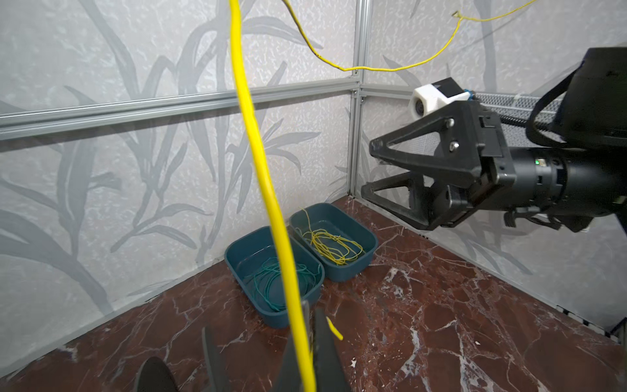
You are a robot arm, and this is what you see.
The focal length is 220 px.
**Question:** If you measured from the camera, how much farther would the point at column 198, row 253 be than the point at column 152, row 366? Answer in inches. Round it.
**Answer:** 14 inches

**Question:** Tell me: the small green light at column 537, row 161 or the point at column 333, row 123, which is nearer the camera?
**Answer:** The small green light at column 537, row 161

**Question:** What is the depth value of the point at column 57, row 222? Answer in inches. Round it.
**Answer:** 16 inches

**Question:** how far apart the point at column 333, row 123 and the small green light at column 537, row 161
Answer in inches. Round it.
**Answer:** 25 inches

